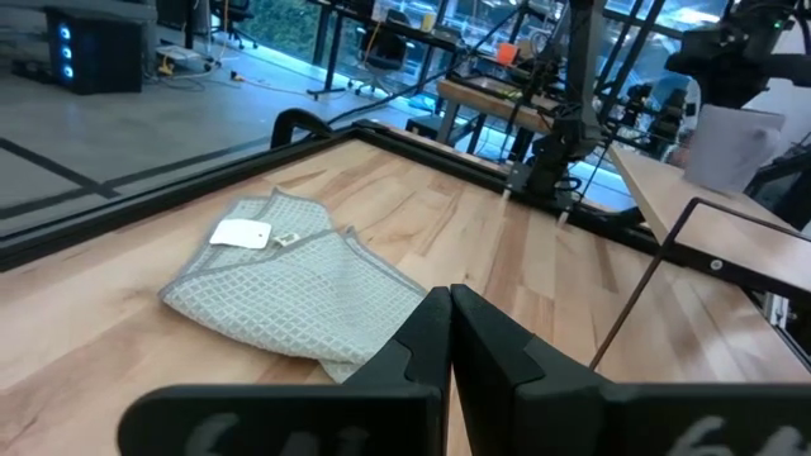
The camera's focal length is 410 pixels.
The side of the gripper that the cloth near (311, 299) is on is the left.
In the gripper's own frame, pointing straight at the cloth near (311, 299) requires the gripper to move down.
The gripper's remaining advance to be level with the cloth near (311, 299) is 7.2 inches.
